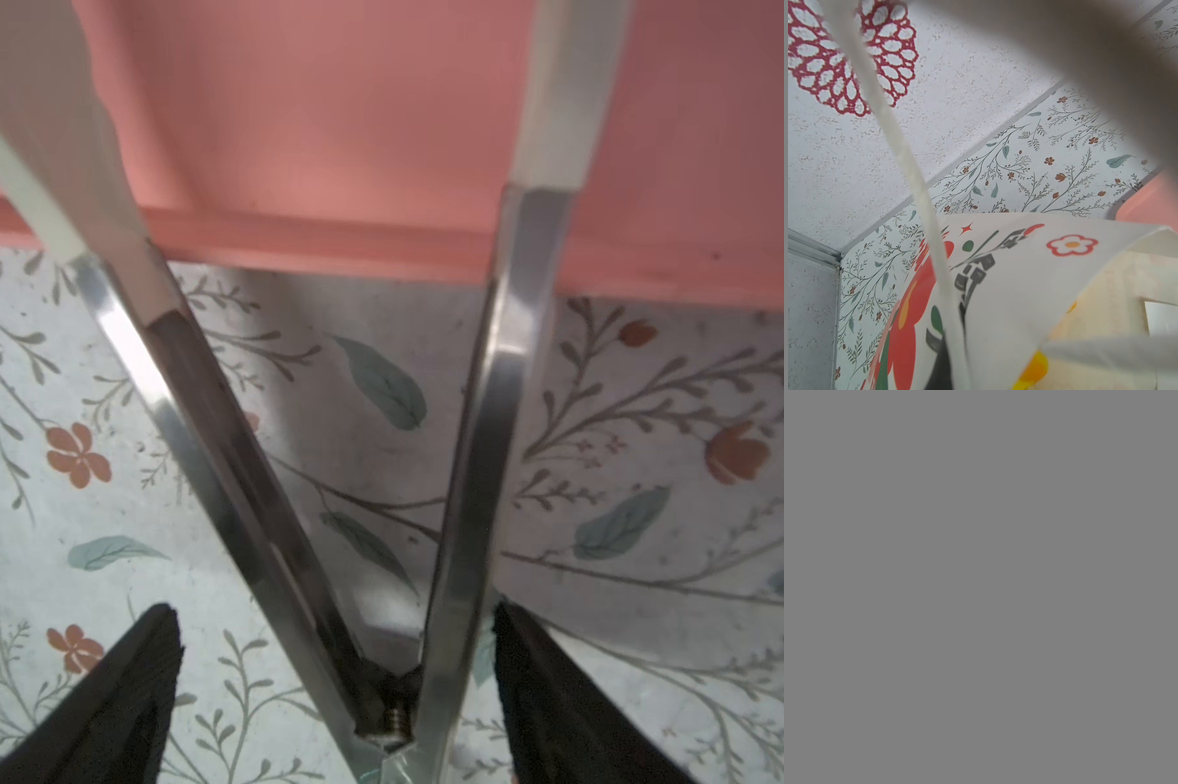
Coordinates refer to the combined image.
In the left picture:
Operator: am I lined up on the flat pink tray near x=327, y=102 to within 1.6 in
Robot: No
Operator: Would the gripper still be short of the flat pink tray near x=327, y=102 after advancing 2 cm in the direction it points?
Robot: Yes
